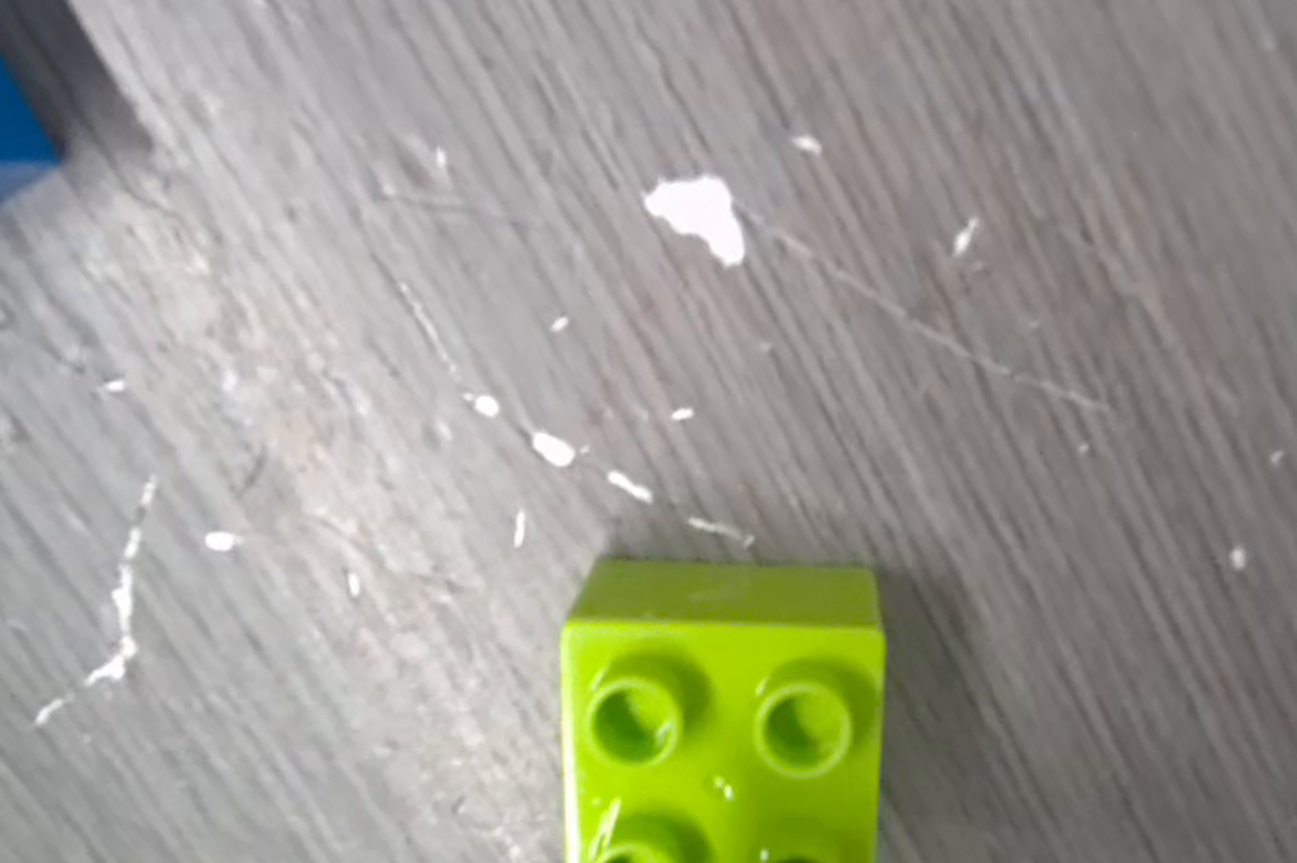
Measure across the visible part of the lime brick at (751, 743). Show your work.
Actual size ≈ 3.0 cm
Edge pixels: (567, 743), (880, 743)
Apparent size = 880 - 567 = 313 px
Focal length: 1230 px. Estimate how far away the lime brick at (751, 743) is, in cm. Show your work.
Depth = focal length × actual size / apparent size = 1230 × 3.0 / 313 = 11.8 cm
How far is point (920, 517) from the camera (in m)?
0.14
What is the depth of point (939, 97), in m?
0.12
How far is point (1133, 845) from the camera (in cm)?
14.4
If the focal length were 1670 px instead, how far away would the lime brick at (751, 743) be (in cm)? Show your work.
Depth = focal length × actual size / apparent size = 1670 × 3.0 / 313 = 16.0 cm
